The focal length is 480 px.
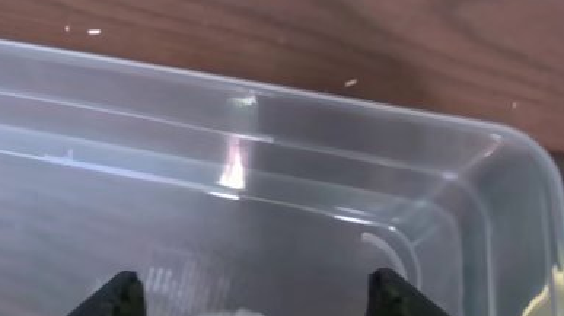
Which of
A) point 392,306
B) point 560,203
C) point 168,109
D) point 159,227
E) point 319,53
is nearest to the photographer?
point 392,306

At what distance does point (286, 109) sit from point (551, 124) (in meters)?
0.18

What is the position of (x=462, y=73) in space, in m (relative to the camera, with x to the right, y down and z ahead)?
(0.108, -0.051, 0.289)

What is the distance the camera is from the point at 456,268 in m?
0.24

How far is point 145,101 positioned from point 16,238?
0.10 meters

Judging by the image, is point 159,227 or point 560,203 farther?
point 159,227

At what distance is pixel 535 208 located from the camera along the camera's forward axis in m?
0.15

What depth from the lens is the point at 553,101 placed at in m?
0.28

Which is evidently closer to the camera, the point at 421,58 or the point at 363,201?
the point at 363,201

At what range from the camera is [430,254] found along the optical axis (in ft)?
0.79

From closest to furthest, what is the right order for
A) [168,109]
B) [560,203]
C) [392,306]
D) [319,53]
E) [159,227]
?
1. [392,306]
2. [560,203]
3. [168,109]
4. [159,227]
5. [319,53]

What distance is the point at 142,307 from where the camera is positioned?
0.10m

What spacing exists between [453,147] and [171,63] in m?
0.18

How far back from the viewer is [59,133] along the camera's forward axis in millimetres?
257

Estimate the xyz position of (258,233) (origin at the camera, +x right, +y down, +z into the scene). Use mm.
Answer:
(-12, 38, 241)

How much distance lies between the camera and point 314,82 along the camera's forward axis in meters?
0.28

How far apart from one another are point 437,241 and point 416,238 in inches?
0.43

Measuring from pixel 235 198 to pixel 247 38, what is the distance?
0.10 metres

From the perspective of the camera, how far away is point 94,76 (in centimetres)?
21.1

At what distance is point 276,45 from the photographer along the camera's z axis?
29.0 centimetres

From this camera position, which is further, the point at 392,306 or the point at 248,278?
the point at 248,278

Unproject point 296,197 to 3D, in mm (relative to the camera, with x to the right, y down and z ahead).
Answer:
(7, 20, 249)

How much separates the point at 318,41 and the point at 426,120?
0.486 ft
